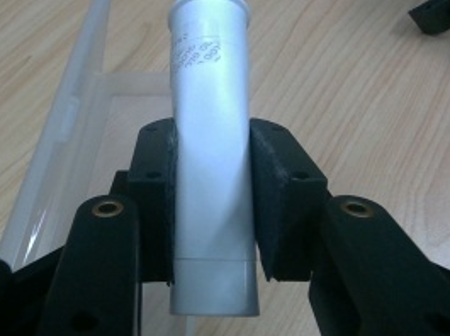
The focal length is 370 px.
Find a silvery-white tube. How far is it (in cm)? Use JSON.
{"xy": [214, 260], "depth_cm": 8.9}
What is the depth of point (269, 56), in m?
0.25
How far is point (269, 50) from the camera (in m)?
0.25
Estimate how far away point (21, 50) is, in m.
0.29
